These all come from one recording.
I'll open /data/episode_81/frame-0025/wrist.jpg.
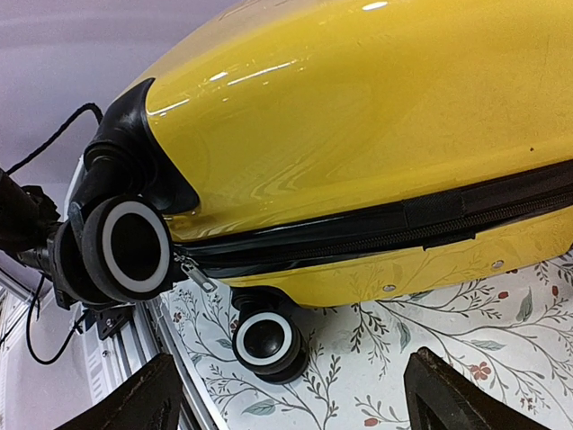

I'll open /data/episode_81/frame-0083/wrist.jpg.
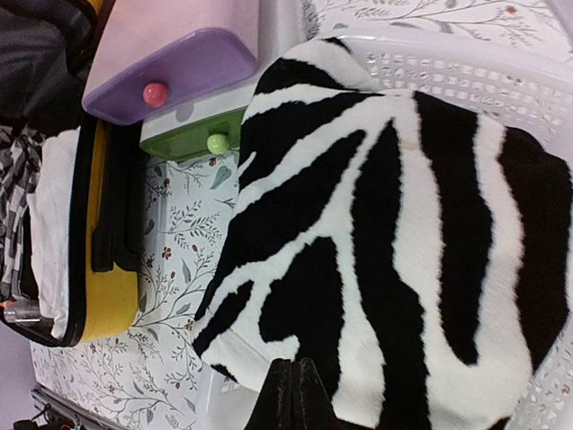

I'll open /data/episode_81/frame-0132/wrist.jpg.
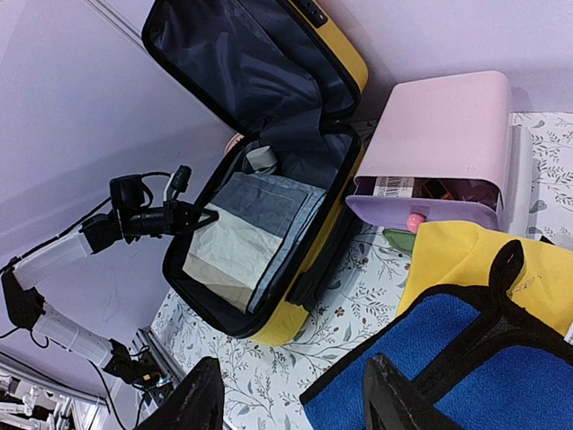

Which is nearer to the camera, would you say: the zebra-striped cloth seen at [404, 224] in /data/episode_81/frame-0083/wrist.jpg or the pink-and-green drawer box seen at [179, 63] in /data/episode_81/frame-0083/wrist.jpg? I'd say the zebra-striped cloth.
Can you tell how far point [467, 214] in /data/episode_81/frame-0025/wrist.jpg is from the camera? Roughly 5.3 inches from the viewpoint.
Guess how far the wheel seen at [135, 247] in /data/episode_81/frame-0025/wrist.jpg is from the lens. The depth is 5.4 inches.
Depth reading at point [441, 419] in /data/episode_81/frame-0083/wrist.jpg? About 5.1 inches from the camera.
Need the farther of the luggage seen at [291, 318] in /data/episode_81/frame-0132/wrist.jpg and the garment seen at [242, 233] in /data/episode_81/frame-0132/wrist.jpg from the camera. It's the garment.
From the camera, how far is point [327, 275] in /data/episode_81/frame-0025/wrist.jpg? 8.2 inches.
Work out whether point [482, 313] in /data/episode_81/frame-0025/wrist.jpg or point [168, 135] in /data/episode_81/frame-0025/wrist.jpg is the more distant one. Point [482, 313] in /data/episode_81/frame-0025/wrist.jpg is farther.
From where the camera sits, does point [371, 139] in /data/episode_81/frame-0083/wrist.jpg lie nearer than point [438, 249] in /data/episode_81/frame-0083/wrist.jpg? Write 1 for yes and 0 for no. 0
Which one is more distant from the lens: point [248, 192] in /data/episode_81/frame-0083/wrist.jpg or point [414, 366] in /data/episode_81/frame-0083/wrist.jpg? I think point [248, 192] in /data/episode_81/frame-0083/wrist.jpg.
